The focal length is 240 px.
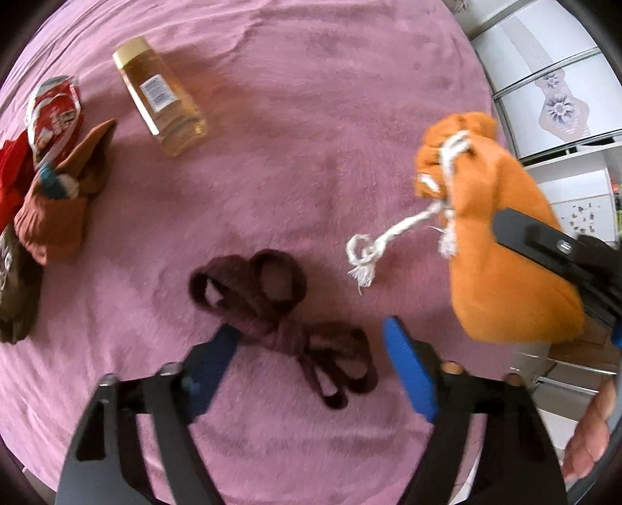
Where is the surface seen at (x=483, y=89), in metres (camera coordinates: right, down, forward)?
(0.244, -0.241, 0.207)

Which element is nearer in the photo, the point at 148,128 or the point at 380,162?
the point at 148,128

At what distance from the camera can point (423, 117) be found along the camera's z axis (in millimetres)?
157

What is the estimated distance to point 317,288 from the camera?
12.7 centimetres

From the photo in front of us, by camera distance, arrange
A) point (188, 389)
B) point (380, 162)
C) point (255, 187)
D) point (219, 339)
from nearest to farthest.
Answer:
point (188, 389) < point (219, 339) < point (255, 187) < point (380, 162)

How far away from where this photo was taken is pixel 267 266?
12.0 cm

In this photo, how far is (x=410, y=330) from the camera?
14.5cm

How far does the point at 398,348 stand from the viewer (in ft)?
0.316

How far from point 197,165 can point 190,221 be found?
31 mm

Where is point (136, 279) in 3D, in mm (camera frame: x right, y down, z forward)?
(-91, 11, 100)

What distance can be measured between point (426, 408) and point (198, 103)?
0.184 meters

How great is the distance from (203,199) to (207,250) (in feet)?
0.088

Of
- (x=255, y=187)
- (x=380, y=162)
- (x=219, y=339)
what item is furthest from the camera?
(x=380, y=162)

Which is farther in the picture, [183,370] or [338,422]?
[338,422]

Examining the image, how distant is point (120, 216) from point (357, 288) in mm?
140

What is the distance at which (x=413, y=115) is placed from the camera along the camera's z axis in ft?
0.505

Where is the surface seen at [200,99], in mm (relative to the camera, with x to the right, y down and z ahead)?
(-67, -97, 109)

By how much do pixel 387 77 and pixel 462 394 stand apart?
21.5cm

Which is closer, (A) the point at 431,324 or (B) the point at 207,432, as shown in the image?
(B) the point at 207,432

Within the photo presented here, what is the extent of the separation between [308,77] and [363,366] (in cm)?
19.3

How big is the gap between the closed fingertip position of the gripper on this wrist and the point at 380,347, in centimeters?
4.8

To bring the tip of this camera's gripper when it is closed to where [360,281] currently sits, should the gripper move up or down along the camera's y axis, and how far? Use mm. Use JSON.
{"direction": "up", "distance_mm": 22}

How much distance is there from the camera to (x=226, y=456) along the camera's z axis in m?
0.106

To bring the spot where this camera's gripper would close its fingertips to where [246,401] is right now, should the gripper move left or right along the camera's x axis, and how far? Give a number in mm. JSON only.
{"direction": "left", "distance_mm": 36}

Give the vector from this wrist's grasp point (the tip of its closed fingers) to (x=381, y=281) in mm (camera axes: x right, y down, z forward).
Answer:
(42, -21, 8)

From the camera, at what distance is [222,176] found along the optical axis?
0.114 metres

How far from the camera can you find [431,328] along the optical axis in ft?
0.492
